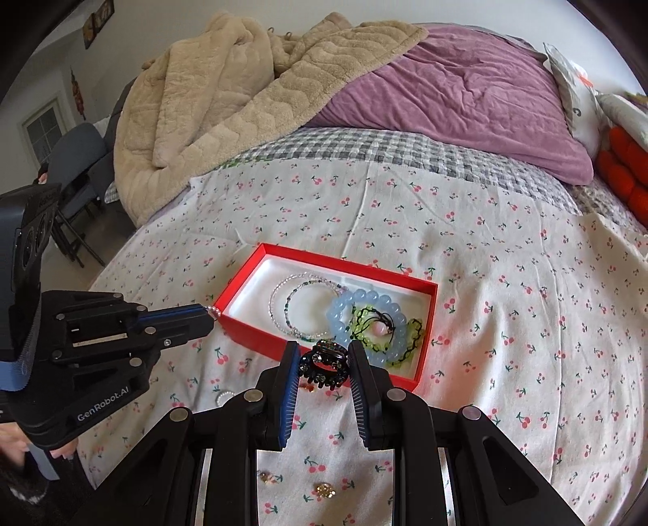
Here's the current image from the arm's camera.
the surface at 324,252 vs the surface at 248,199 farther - The surface at 248,199
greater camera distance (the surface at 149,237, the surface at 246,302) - The surface at 149,237
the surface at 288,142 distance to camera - 46.4 cm
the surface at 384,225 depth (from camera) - 32.1 cm
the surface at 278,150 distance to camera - 45.0 cm
